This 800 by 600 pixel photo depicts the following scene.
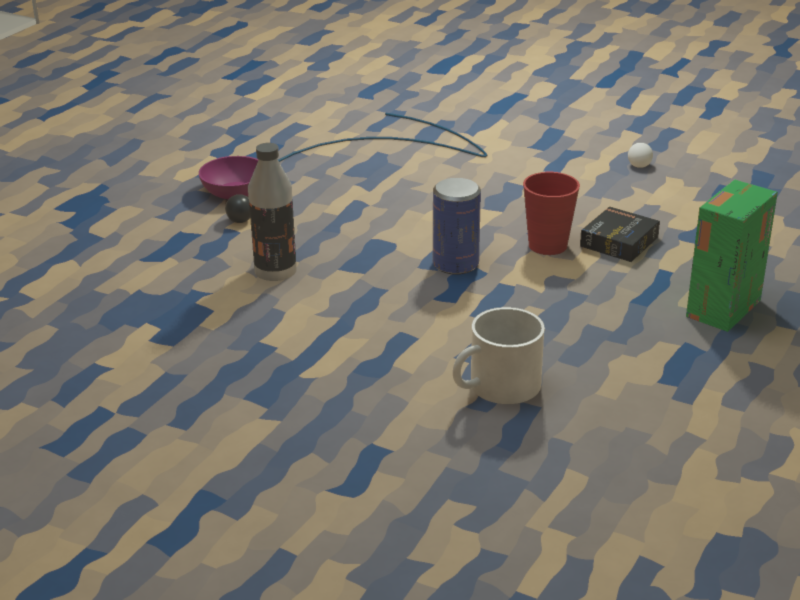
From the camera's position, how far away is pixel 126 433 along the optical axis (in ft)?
5.040

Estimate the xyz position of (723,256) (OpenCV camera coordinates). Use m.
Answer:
(0.410, -0.055, 1.660)

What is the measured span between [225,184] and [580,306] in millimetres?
635

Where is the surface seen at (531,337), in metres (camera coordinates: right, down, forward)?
(0.161, 0.046, 1.608)

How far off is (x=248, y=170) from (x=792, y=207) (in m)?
0.845

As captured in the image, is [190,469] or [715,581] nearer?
[715,581]

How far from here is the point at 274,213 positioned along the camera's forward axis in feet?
5.818

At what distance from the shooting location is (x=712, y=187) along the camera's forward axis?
2.058 m

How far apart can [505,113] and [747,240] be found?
74.7cm

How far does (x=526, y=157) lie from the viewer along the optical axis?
2.156 metres

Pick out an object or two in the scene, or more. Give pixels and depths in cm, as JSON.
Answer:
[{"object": "mug", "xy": [504, 363], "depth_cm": 154.7}]

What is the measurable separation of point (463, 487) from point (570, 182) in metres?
0.594

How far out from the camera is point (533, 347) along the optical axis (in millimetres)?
1547

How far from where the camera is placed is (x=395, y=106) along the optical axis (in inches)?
92.11

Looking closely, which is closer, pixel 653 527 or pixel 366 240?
pixel 653 527

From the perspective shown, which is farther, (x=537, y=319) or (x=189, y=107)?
(x=189, y=107)

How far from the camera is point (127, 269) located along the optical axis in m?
1.860

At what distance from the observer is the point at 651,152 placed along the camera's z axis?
2.101m
